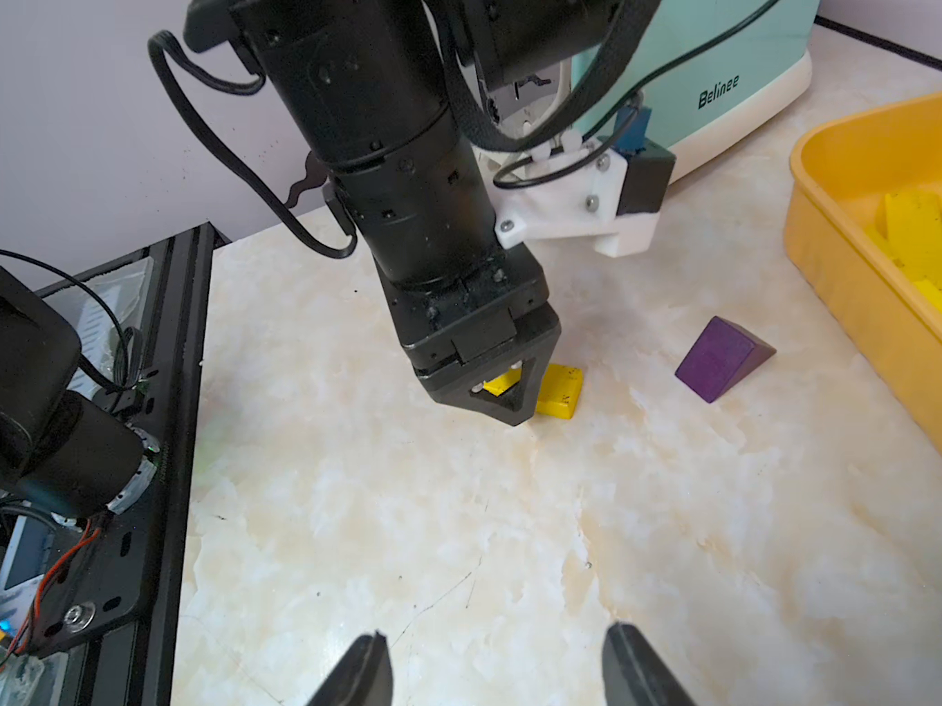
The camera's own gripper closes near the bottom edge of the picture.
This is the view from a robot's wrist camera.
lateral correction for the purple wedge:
Right.
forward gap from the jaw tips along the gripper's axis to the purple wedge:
19.3cm.
